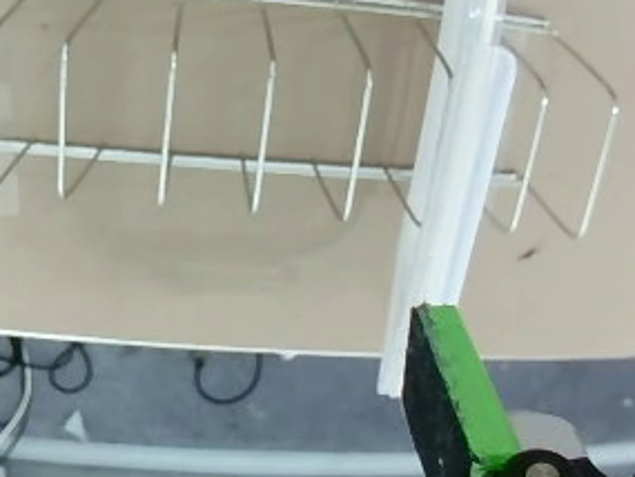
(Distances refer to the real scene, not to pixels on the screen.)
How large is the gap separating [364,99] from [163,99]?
10.3cm

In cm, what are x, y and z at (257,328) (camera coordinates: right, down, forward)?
(-3.3, 5.2, 45.8)

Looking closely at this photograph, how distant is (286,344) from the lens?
463mm

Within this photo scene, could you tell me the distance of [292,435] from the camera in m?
1.749

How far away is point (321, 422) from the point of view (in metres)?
1.741

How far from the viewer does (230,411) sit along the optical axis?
1719 mm

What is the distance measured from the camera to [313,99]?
407 mm

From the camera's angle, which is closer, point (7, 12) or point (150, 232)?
point (7, 12)

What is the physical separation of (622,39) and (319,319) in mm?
228

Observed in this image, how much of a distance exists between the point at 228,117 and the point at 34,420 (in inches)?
58.84

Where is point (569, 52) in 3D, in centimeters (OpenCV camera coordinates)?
(13.5, -9.5, 40.6)

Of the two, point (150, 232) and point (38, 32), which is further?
point (150, 232)

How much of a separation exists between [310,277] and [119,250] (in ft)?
0.349

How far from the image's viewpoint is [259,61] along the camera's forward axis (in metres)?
0.398

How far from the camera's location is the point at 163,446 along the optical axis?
1739 millimetres

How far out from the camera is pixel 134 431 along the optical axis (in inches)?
67.71

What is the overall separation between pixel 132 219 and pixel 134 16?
11.0 cm

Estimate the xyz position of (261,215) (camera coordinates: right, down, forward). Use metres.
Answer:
(-0.029, -0.012, 0.430)

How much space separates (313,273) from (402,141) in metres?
0.088

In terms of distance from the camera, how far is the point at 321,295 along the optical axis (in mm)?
451
